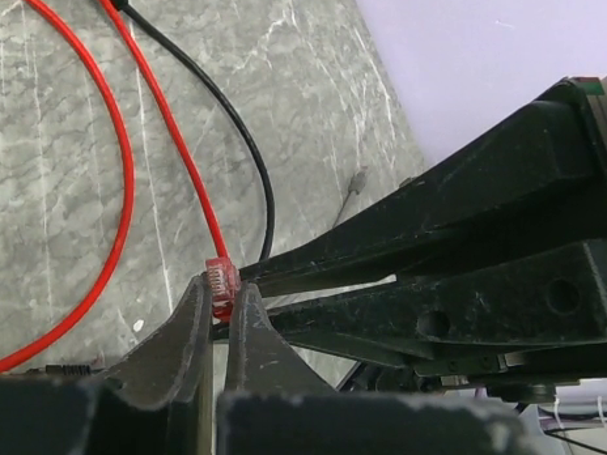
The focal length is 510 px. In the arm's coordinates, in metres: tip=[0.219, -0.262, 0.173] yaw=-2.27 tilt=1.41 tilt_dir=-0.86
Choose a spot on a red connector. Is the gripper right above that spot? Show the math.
Red connector: pixel (223, 275)
Spot straight below the gripper: (17, 365)
Error right in the image ≈ -0.010 m (measured in the arm's xy plane; from this camera angle, the point appears right of the landing spot)
Error up in the image ≈ 0.001 m
Image right, in the arm's axes = (cos(yaw), sin(yaw)) = (cos(-2.27), sin(-2.27)) = (-0.644, -0.765)
Image up, in the arm's axes = (-sin(yaw), cos(yaw)) = (0.765, -0.644)
Move = error right * image right + error up * image up = -0.010 * (-0.644, -0.765) + 0.001 * (0.765, -0.644) = (0.007, 0.007) m
Target = tip + move = (0.219, -0.262) + (0.007, 0.007) = (0.226, -0.255) m
Distance to move = sqrt(0.007^2 + 0.007^2) = 0.010 m
Lined up (within 0.02 m)? 0.010 < 0.02, so yes
